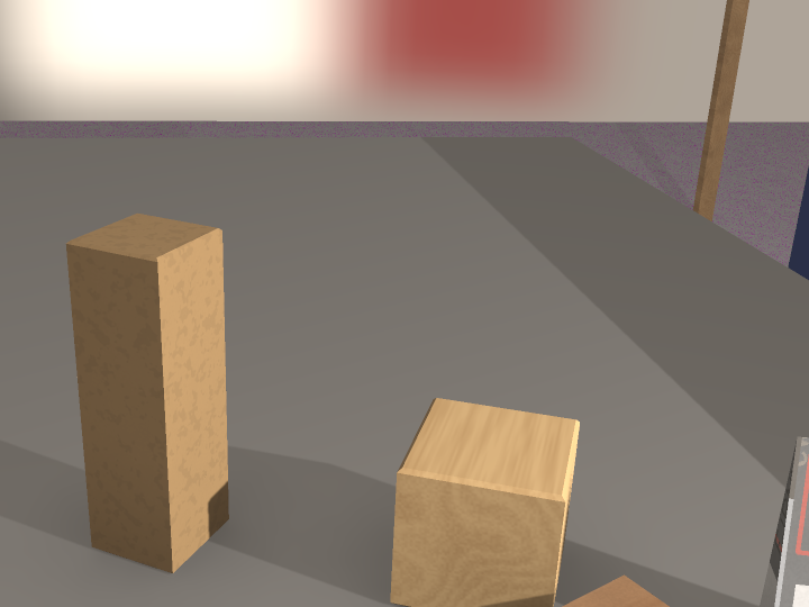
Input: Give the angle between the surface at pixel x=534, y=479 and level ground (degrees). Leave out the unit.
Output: 0
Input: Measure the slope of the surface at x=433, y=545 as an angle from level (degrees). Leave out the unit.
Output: 90
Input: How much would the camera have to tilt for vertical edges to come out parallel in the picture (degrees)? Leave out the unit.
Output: 22
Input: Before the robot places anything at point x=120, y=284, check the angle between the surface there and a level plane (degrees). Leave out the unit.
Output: 90
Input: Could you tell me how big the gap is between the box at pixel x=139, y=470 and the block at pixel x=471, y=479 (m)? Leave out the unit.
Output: 0.059
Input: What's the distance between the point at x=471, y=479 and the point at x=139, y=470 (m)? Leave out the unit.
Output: 0.094
